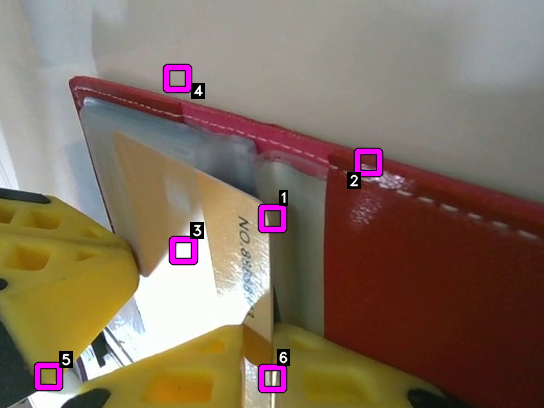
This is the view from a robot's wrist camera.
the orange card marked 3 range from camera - 103 mm.
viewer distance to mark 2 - 60 mm.
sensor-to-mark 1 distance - 80 mm.
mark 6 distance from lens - 92 mm.
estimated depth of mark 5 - 109 mm.
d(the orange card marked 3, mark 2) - 59 mm.
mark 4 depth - 91 mm.
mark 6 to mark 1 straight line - 38 mm.
